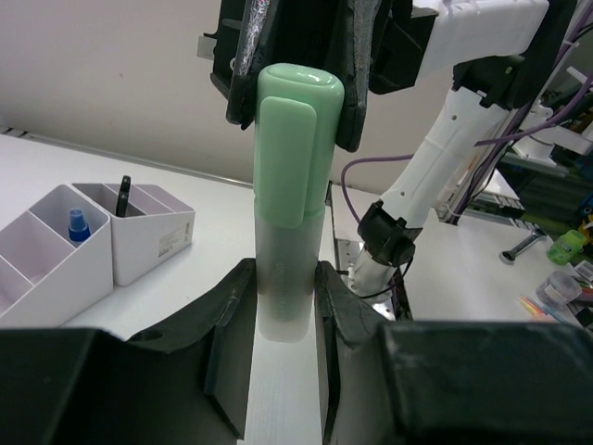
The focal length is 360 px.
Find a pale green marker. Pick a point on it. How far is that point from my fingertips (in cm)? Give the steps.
Where the fingertips would meet: pixel (284, 267), depth ≈ 14.9 cm
Pale green marker: pixel (299, 97), depth ≈ 9.4 cm
Forward = object depth - fingertip depth = 9.4 - 14.9 = -5.5 cm
Right of the fingertips ≈ 0.6 cm
Down from the fingertips ≈ -5.0 cm
Total distance = √(forward² + right² + down²) = √((-5.5)² + 0.6² + (-5.0)²) = 7.5 cm
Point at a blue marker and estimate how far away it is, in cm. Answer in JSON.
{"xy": [79, 232], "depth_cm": 44.0}
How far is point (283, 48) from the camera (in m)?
0.11
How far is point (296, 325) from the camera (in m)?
0.16
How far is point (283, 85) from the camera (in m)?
0.09
